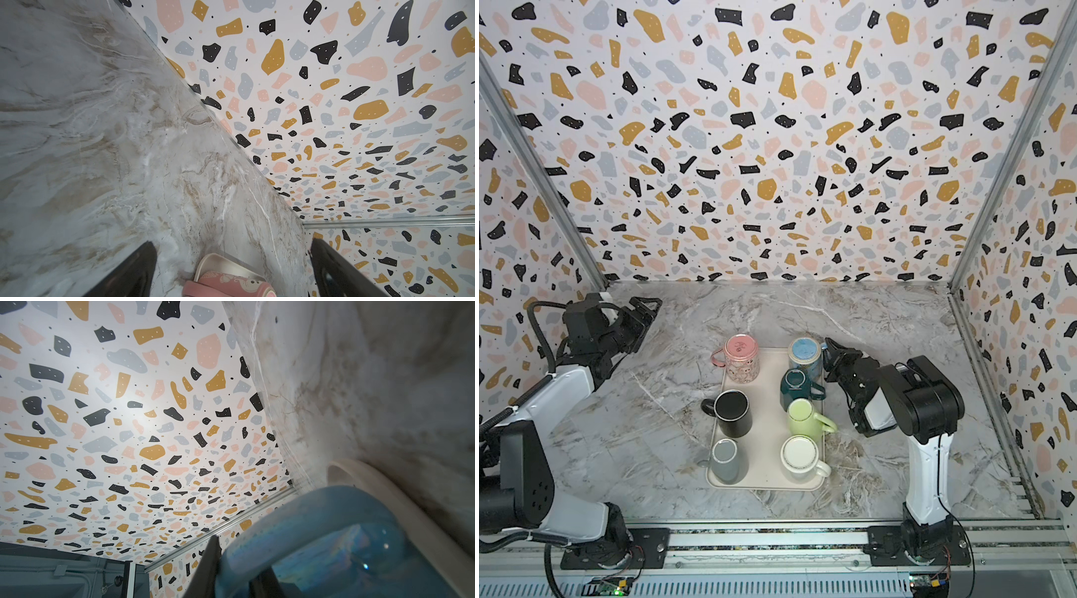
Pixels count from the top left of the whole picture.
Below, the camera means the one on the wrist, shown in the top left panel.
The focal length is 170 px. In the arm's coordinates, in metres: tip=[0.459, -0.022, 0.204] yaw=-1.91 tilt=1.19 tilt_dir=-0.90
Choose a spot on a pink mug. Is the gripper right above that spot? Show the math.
Pink mug: pixel (231, 285)
Going straight down, the gripper lands at: (101, 247)
Gap right in the picture: about 0.162 m
Gap up in the picture: about -0.053 m
Picture right, in the arm's axes = (cos(yaw), sin(yaw)) = (cos(-1.91), sin(-1.91)) = (-0.333, -0.943)
Picture up, in the arm's axes = (-sin(yaw), cos(yaw)) = (0.943, -0.333)
Move = gap right * picture right + gap up * picture up = 0.162 * (-0.333, -0.943) + (-0.053) * (0.943, -0.333) = (-0.104, -0.135) m
Target = tip + move = (0.459, -0.022) + (-0.104, -0.135) = (0.355, -0.157) m
Length of the move = sqrt((-0.104)^2 + (-0.135)^2) = 0.170 m
Lined up (within 0.02 m)? 0.170 >= 0.02, so no
